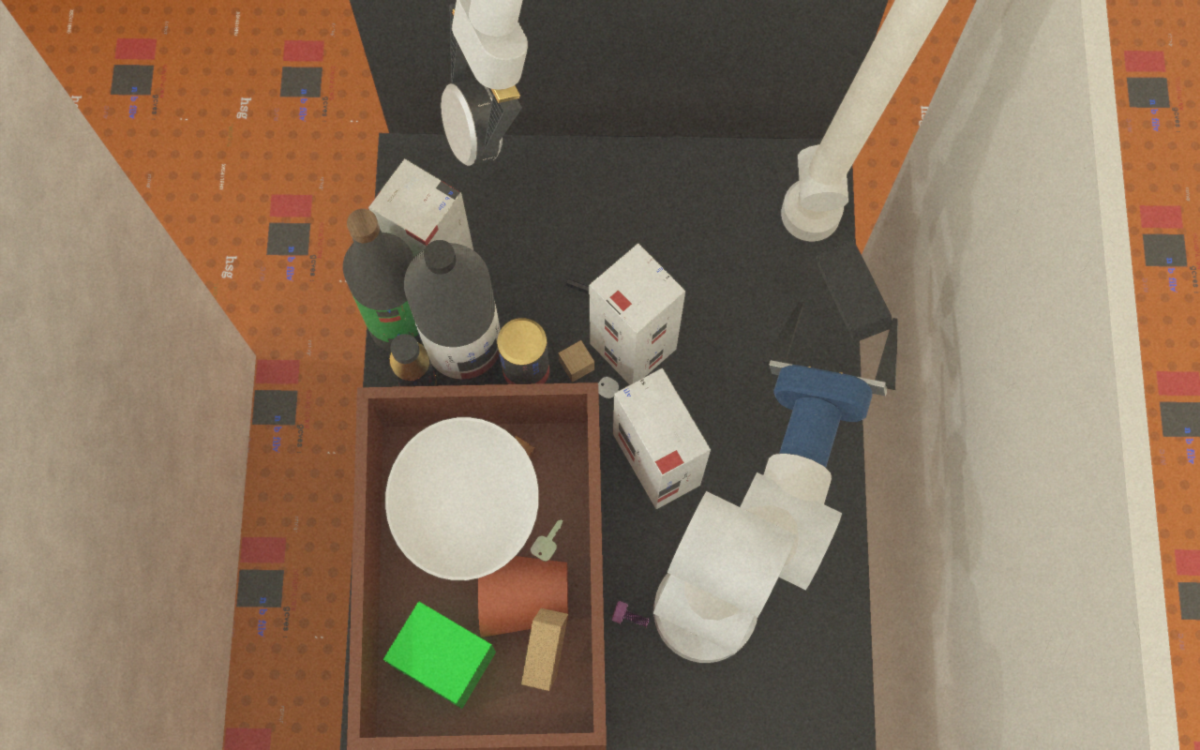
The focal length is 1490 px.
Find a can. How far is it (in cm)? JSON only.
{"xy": [523, 352], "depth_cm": 160.0}
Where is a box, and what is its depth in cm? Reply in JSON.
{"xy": [440, 654], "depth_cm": 156.5}
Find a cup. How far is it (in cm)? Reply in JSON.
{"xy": [520, 594], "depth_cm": 157.0}
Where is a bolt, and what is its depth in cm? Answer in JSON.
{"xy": [628, 615], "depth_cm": 163.6}
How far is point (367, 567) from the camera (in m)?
1.57
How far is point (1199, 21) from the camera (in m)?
2.94
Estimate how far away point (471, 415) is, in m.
1.68
